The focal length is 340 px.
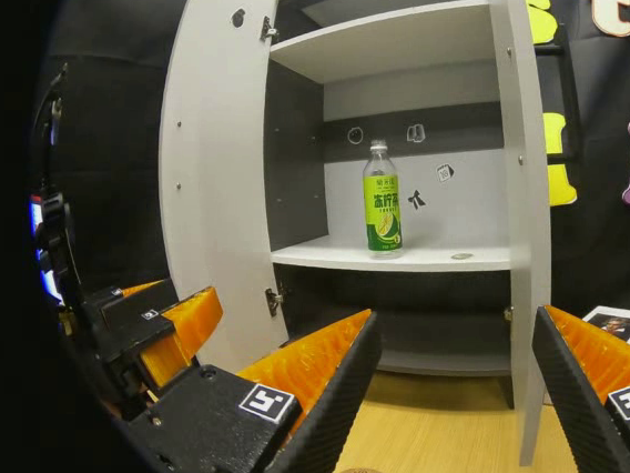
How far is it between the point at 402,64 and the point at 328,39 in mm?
222

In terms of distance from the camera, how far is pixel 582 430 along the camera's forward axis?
0.188 ft

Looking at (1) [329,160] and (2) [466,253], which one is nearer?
(2) [466,253]

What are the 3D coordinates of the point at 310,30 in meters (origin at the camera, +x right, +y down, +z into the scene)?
(-0.072, -0.581, 0.715)

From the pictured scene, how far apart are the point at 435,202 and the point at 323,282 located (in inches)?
15.05

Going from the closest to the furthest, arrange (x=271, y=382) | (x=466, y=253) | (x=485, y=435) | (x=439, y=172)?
(x=271, y=382)
(x=485, y=435)
(x=466, y=253)
(x=439, y=172)

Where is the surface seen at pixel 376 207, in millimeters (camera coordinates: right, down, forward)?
(107, -58, 576)

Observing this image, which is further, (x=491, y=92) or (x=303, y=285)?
(x=303, y=285)

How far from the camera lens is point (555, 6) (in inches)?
24.43

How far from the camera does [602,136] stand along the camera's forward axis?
0.660 metres

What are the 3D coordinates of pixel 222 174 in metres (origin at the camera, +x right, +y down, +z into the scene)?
(-0.183, -0.118, 0.599)

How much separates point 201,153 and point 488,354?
64.4 cm

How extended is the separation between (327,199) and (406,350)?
0.489 m

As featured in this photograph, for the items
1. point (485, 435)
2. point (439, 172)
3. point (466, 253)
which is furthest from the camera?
point (439, 172)

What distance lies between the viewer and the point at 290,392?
0.324 ft

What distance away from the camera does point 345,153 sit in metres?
0.856

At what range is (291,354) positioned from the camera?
12.4cm

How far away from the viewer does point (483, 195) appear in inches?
26.24

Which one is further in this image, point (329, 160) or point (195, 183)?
point (329, 160)

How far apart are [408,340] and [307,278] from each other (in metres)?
0.308

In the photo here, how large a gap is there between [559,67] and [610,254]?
0.700 m

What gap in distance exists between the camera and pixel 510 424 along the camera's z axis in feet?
1.286

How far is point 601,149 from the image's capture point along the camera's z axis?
671 millimetres
